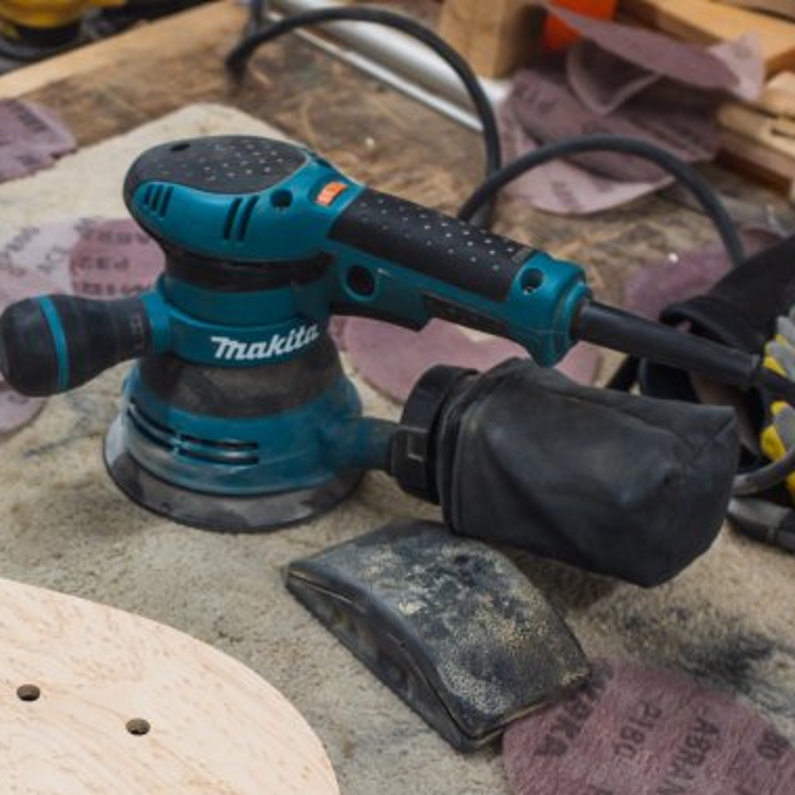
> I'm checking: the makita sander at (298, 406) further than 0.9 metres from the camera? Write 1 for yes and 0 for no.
1
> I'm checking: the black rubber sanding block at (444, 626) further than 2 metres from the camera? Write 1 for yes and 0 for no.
0
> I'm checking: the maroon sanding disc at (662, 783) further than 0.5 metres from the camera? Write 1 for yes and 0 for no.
1
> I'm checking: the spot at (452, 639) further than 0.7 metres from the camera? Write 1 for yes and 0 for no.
1
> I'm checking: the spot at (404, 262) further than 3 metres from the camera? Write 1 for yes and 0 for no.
0
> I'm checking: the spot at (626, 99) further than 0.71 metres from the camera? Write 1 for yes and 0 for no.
1
